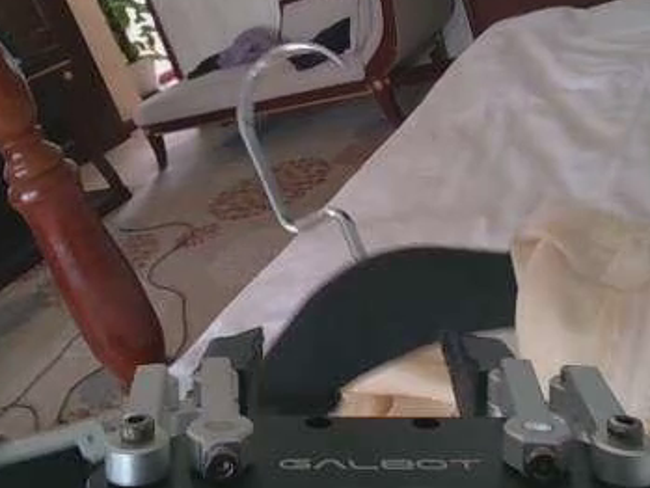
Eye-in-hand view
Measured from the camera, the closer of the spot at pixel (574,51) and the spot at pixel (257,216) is the spot at pixel (574,51).
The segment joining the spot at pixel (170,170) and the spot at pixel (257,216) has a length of 1.36 meters.
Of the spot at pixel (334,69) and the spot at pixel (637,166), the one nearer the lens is the spot at pixel (637,166).
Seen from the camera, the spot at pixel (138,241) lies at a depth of 3.20 meters.
